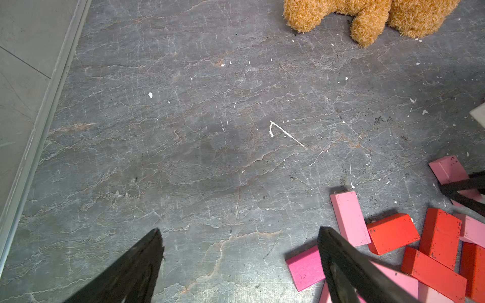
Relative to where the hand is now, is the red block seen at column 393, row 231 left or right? Right.
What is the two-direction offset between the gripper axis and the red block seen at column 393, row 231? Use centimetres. 18.7cm to the right and 9.7cm down.
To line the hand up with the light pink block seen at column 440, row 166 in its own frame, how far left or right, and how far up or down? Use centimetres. 27.3cm to the right and 4.3cm down.
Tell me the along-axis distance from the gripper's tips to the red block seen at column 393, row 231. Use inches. 3.1in.
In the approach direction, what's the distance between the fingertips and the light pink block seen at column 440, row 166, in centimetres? 13.3cm.
